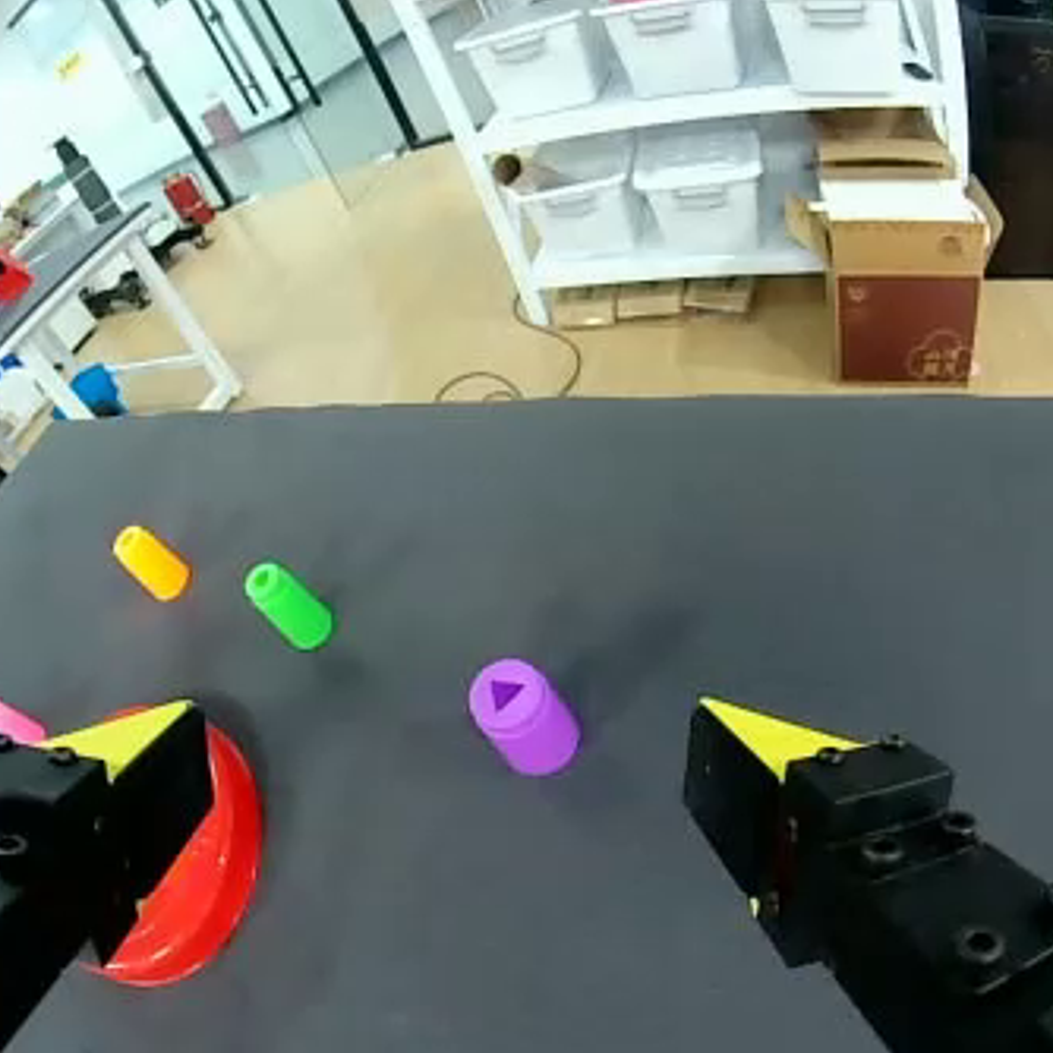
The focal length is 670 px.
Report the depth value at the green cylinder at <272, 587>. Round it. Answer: ~35 centimeters.
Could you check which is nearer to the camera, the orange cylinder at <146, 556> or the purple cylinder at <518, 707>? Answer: The purple cylinder.
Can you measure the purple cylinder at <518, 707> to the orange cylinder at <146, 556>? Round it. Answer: ~32 centimeters.
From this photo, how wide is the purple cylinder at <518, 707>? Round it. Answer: ~3 centimeters.
